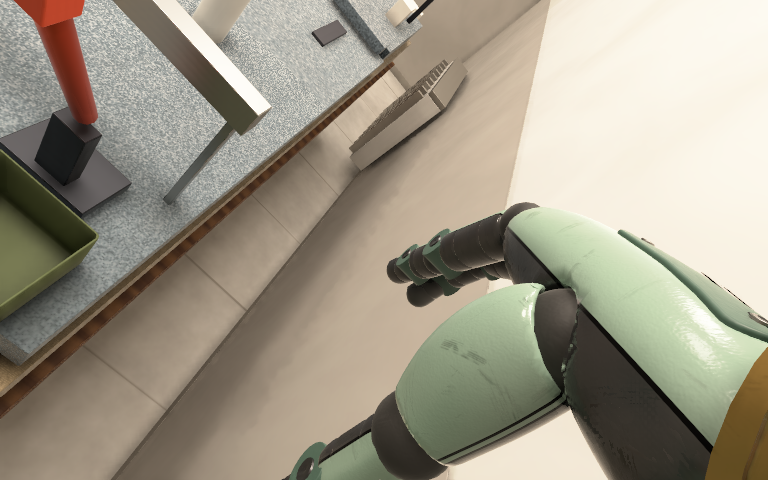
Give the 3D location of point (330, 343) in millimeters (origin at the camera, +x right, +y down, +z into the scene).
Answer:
(-106, 205, 850)

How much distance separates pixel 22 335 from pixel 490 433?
66.2 cm

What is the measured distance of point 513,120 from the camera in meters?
1.153

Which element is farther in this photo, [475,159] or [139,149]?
[475,159]

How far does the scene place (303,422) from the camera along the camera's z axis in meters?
0.680

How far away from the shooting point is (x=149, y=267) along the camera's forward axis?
31.49 inches

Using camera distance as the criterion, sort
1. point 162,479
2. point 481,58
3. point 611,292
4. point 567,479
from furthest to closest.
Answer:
1. point 481,58
2. point 162,479
3. point 567,479
4. point 611,292

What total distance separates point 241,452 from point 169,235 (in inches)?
15.61

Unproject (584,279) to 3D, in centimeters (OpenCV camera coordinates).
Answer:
(3.5, 0.7, 7.5)

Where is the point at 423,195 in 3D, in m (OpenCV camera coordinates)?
(0.111, -0.125, 1.202)

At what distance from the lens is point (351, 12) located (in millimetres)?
1450

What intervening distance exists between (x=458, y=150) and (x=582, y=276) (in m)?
1.286

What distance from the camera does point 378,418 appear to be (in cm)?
9.2

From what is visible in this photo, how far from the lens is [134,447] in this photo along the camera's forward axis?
1263mm

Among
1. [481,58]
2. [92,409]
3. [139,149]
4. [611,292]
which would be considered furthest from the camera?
[481,58]

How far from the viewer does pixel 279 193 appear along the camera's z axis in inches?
81.55

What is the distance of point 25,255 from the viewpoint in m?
0.568

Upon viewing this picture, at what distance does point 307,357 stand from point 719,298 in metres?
0.872

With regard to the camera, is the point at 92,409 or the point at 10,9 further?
the point at 92,409

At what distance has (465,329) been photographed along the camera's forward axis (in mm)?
80

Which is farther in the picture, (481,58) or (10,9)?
(481,58)

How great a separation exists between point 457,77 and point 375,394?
2079 mm

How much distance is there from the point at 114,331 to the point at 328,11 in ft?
4.045
